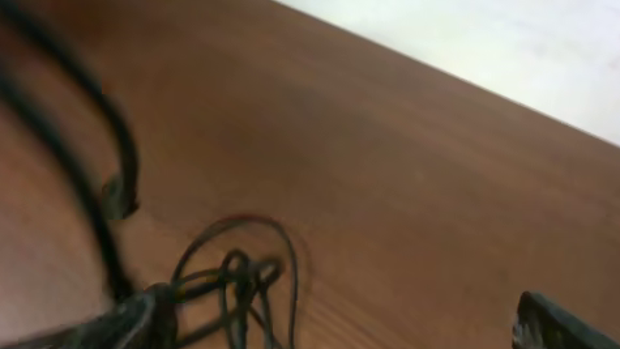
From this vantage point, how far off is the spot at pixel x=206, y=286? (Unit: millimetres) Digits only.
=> 476
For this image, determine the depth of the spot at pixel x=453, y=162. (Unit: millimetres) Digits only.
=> 550
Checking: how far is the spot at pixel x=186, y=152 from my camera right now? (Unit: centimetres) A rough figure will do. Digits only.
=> 58
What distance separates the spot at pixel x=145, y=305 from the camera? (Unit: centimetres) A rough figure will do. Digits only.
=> 9
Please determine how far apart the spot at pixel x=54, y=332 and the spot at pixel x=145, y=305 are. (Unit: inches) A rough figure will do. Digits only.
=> 18
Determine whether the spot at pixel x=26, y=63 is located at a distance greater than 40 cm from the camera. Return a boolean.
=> true
